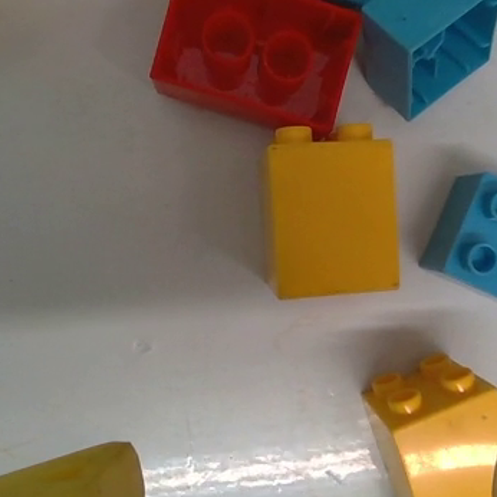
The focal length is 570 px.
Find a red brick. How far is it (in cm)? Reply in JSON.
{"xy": [254, 48], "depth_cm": 14.7}
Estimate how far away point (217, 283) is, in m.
0.168
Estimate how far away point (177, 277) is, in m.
0.166
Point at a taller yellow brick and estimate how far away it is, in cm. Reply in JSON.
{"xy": [333, 211], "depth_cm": 14.0}
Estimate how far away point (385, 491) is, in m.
0.182
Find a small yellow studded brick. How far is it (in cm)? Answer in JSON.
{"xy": [435, 437], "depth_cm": 14.9}
